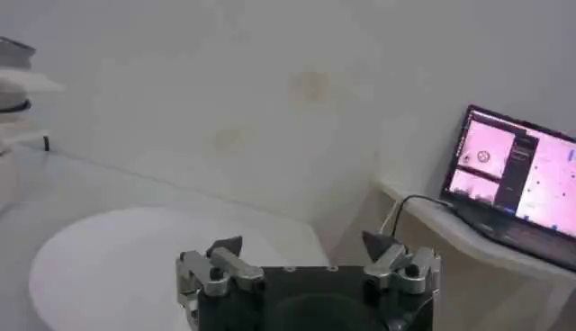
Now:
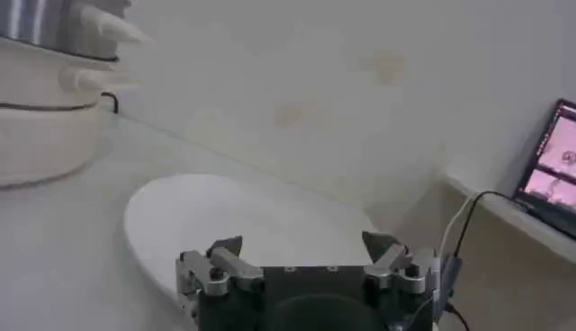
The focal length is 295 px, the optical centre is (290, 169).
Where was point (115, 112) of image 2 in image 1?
[46, 150]
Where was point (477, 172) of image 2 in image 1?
[409, 176]
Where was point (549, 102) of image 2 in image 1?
[463, 109]
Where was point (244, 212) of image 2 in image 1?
[175, 242]
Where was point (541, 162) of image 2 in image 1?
[460, 162]
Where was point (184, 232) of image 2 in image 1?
[104, 272]
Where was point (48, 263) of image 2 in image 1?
out of view
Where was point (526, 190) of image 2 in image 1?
[451, 188]
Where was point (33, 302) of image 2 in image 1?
out of view
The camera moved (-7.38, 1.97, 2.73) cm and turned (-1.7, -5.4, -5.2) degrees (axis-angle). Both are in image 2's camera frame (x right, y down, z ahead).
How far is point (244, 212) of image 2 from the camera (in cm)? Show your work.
Match in image 1: (175, 242)
Lens distortion: small
Corrected for the turn = (175, 242) rotated by (1.7, 5.4, 5.2) degrees = (201, 222)
Shift in x = 201 - 244 = -43 px
Pixels from centre = 201 - 290 = -89 px
Depth = (focal length * move right - pixels from centre * move ahead) / shift = (295 * (-7.38) - (-89) * 2.73) / (-43) = (-2177.1 - (-242.97)) / (-43) = -1934.13 / (-43) = 45.0 cm
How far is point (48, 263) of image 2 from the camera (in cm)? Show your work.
Match in image 1: out of view, so can't triangulate
Estimated depth ~ 23.9 cm
